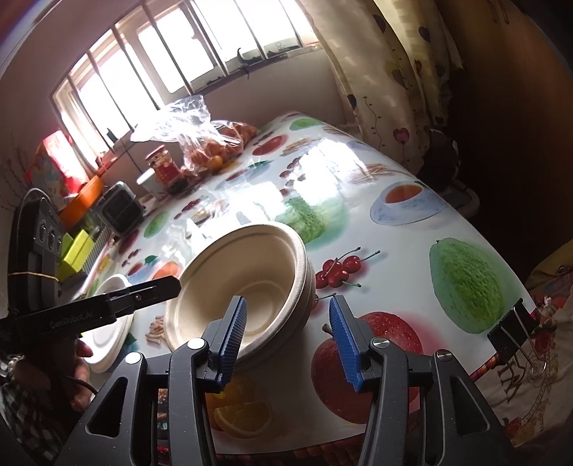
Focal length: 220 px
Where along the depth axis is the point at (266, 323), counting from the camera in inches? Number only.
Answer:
6.8
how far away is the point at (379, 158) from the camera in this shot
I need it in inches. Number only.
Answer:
11.1
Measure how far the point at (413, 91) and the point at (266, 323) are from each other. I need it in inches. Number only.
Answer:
23.8
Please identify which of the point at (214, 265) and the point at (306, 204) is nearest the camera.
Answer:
point at (214, 265)
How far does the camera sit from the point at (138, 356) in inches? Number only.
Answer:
2.5
